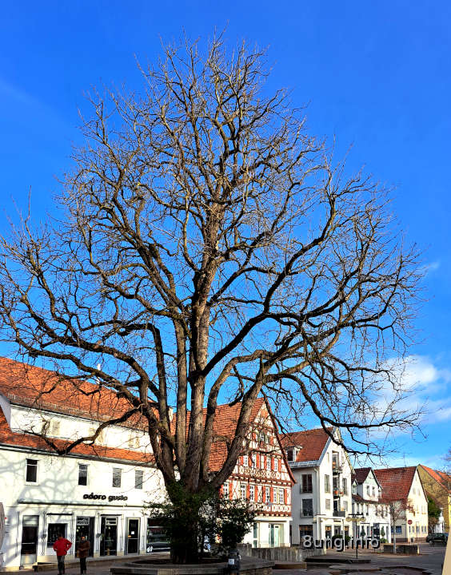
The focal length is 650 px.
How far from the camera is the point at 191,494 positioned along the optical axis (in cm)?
1752

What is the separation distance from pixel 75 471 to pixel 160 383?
20.0 meters

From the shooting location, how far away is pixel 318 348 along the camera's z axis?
17.8m

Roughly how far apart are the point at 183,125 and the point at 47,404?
22.3 metres

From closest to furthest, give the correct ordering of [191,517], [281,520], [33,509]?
[191,517] → [33,509] → [281,520]

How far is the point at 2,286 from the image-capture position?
677 inches

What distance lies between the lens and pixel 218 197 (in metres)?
19.2

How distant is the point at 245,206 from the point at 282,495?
4483 centimetres

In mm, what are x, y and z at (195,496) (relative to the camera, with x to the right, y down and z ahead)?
(-797, 5558, 17359)

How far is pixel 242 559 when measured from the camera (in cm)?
1950

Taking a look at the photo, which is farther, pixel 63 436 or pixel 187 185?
pixel 63 436

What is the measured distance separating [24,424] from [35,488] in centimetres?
330

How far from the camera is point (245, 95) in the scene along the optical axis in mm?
19188

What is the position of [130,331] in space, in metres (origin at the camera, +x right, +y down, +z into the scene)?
(-2.58, 1.21, 17.81)

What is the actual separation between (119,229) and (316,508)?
51.8m

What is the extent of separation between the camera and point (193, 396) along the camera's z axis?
19.1 meters

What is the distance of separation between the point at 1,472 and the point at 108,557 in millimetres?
9741

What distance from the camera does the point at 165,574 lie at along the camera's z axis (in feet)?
52.4

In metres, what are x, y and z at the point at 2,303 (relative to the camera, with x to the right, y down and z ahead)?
(-5.81, 0.41, 17.03)

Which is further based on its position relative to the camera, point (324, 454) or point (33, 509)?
point (324, 454)

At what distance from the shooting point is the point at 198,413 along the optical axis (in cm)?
1884

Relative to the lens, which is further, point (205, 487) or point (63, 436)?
point (63, 436)

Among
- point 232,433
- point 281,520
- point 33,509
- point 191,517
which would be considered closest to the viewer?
point 191,517
